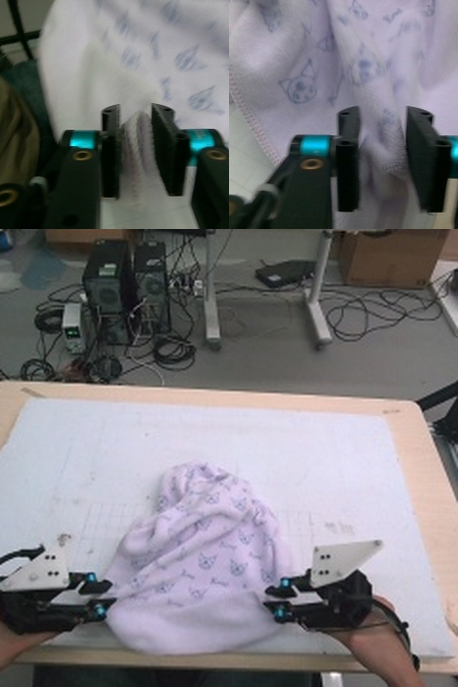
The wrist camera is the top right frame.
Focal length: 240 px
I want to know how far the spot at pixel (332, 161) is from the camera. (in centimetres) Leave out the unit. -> 7.8
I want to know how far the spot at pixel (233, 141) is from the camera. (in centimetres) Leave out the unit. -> 18.0
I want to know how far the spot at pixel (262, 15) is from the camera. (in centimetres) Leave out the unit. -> 14.3
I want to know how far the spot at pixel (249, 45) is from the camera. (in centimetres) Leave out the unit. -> 14.0
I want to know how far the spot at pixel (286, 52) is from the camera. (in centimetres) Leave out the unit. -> 13.8
